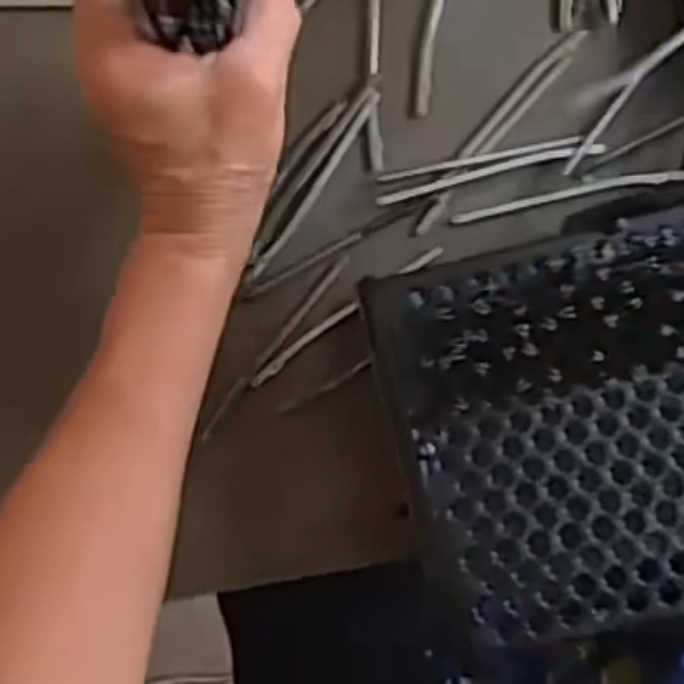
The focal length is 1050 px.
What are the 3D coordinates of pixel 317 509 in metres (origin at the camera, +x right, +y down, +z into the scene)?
(-0.012, 0.073, 0.487)

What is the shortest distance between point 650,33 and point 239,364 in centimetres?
23.9

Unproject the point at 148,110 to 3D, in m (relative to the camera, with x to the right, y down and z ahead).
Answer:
(-0.069, -0.083, 0.364)

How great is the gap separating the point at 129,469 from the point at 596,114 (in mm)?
258

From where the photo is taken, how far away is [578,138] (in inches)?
18.54

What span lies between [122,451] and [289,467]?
12.7 centimetres

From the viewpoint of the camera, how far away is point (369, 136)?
47.9cm

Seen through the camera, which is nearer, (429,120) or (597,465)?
(597,465)

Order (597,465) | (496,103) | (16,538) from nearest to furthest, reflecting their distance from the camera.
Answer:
(16,538), (597,465), (496,103)

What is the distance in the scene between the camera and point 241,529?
0.48m

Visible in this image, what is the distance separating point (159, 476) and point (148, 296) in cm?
6.4

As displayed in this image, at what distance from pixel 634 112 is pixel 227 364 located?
8.54 inches

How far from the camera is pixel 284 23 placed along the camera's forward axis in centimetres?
38.1

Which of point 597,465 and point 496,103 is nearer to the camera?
point 597,465

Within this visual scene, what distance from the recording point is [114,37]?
354 millimetres

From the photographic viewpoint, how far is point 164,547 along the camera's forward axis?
0.39 metres

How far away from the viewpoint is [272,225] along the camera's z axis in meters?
0.48

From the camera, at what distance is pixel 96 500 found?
0.37 meters

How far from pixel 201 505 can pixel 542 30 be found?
26.6 centimetres

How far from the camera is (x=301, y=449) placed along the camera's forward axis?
1.597ft

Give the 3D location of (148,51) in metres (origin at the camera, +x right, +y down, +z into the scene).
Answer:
(-0.069, -0.103, 0.358)

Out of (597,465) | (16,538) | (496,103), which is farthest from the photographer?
(496,103)
